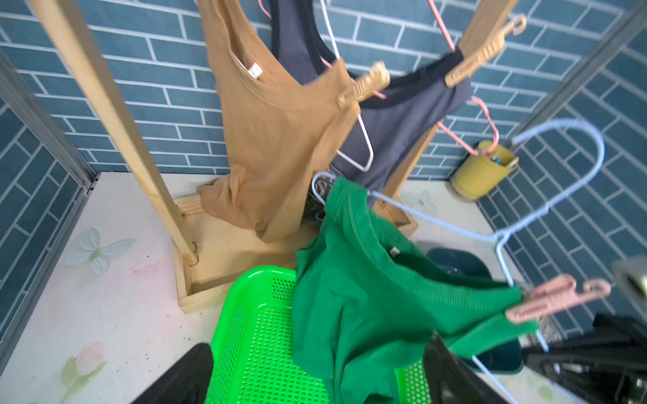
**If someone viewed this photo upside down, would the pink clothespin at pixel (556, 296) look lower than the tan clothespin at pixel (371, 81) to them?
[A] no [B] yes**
[A] no

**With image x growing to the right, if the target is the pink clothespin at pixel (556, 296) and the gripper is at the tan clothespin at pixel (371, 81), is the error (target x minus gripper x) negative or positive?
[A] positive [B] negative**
[A] positive

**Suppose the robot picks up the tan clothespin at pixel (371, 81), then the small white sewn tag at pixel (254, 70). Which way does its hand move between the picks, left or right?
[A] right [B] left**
[B] left

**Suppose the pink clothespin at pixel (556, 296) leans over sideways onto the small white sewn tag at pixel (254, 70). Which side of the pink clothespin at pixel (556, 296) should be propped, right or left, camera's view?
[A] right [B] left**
[B] left

